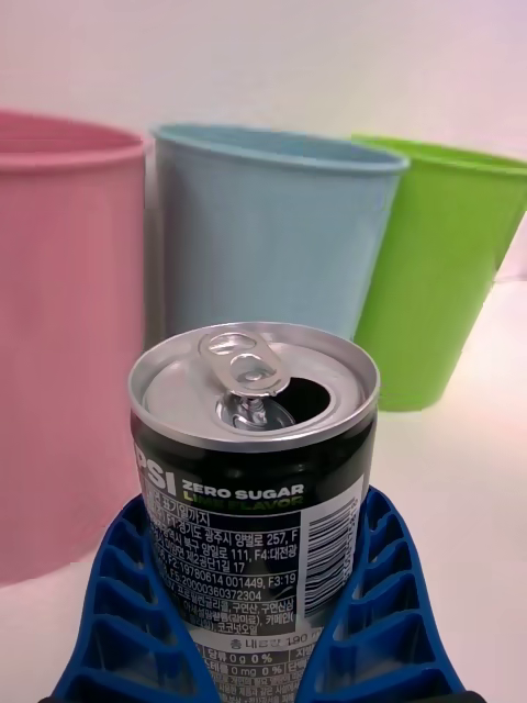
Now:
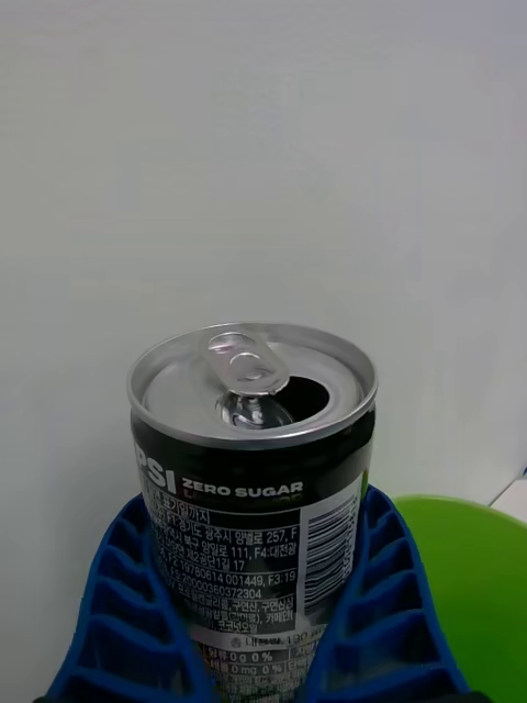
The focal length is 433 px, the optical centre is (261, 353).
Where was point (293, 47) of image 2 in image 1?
out of view
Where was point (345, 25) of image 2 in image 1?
out of view
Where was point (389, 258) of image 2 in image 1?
out of view
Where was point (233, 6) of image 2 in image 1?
out of view
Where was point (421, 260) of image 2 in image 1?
out of view
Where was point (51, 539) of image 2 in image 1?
out of view
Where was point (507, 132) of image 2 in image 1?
out of view
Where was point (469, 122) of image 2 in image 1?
out of view
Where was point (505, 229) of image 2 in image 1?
out of view
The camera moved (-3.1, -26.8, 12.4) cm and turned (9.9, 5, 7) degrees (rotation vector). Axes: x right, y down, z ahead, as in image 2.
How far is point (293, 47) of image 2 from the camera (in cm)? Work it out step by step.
In image 1: out of view, so can't triangulate
Depth by eye ~ 18.9 cm
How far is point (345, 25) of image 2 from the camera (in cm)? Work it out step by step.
In image 1: out of view, so can't triangulate
Depth by eye ~ 20.4 cm
